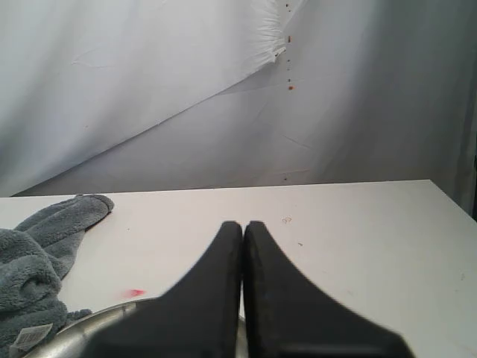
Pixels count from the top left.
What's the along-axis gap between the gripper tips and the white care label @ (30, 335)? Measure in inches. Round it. Roughly 7 inches ahead of the tips.
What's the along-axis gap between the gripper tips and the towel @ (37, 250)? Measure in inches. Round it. Roughly 10 inches ahead of the tips.
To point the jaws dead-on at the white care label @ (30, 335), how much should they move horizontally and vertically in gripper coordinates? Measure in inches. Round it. It's 8 inches left and 8 inches down in the gripper's frame.
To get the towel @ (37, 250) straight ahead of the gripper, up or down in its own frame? In the tool frame, pointing straight at the towel @ (37, 250) requires the gripper to move down.
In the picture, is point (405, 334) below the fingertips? Yes.
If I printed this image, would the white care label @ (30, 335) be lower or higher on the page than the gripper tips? In the image, the white care label @ (30, 335) appears lower than the gripper tips.
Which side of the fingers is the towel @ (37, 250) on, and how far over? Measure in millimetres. Probably 227 millimetres left.
